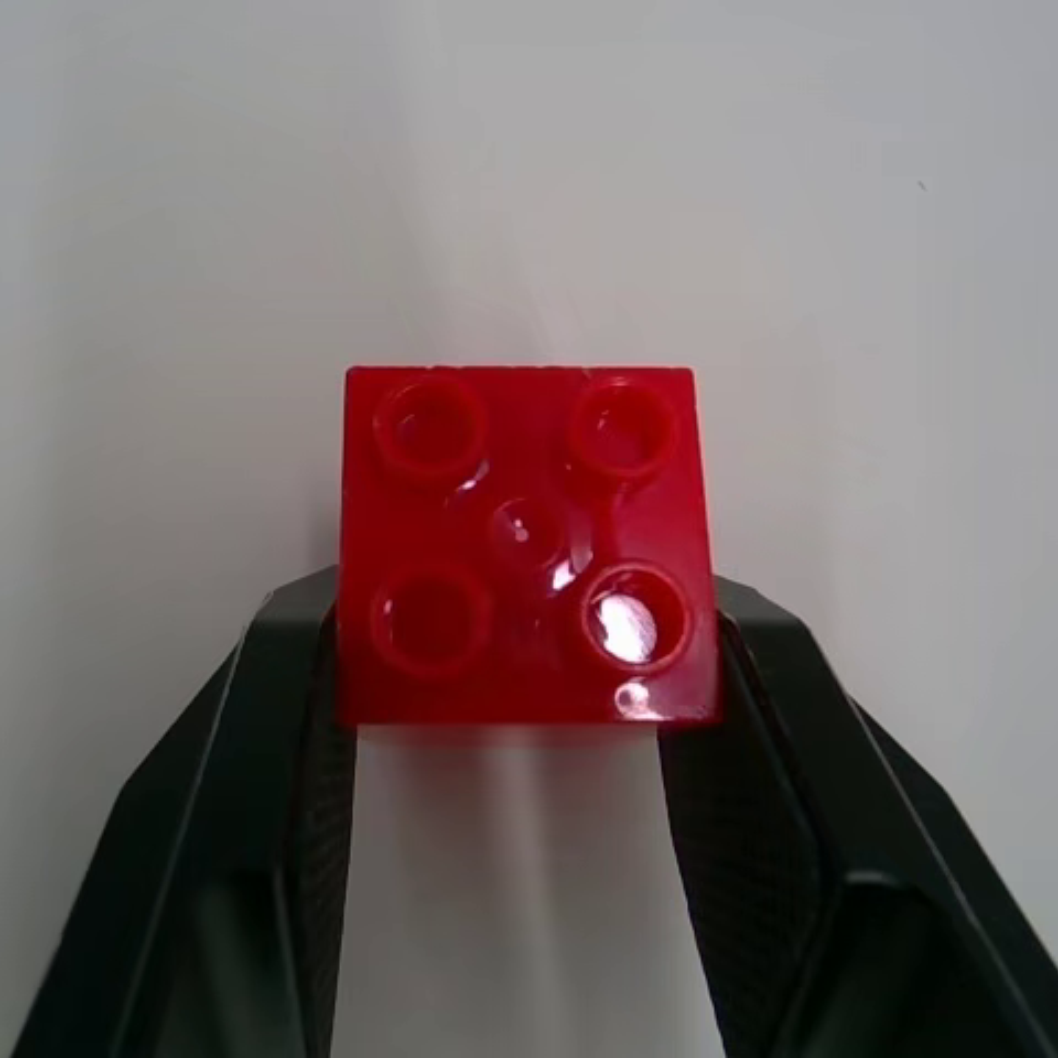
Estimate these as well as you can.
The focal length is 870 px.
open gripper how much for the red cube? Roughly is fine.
It's about 32 mm across.

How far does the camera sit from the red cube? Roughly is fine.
Somewhere near 75 mm.

